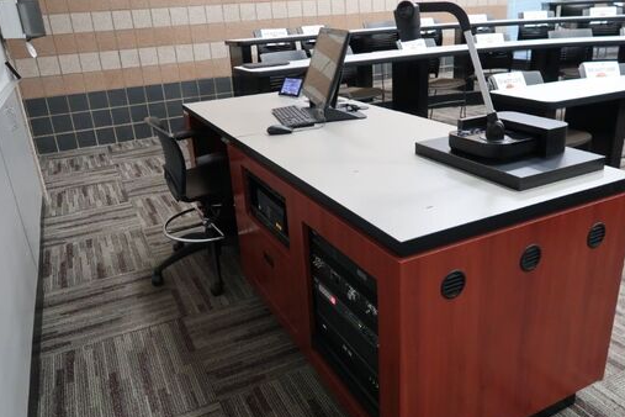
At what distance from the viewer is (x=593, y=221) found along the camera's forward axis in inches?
51.5

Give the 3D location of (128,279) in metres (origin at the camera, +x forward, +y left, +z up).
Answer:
(2.64, 0.91, -0.35)

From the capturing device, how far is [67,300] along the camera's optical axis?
2495 mm

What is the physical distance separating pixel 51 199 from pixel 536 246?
3568mm

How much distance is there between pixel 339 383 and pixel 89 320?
1288mm

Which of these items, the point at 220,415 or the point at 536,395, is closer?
the point at 536,395

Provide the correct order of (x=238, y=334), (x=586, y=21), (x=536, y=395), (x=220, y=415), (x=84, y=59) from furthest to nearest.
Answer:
(x=586, y=21) > (x=84, y=59) > (x=238, y=334) > (x=220, y=415) > (x=536, y=395)

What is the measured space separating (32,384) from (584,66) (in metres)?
3.39

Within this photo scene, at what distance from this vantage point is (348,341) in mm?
1527

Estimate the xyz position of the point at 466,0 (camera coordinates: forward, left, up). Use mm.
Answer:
(7238, -2133, 2875)

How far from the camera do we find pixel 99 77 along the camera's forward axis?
5.19 metres

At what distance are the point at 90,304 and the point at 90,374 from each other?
547 millimetres

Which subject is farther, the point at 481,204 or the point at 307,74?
the point at 307,74

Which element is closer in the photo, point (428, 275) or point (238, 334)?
point (428, 275)

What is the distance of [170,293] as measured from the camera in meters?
2.49

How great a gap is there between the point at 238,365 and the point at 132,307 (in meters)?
0.70

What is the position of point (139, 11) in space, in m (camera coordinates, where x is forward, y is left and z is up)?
(5.23, 1.70, 1.94)

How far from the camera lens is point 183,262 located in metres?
2.77

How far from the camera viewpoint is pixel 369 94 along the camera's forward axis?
4404 millimetres

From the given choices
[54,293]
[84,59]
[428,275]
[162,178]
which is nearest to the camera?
[428,275]

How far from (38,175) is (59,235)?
0.70 metres

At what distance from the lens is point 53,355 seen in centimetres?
209

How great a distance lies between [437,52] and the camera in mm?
4351
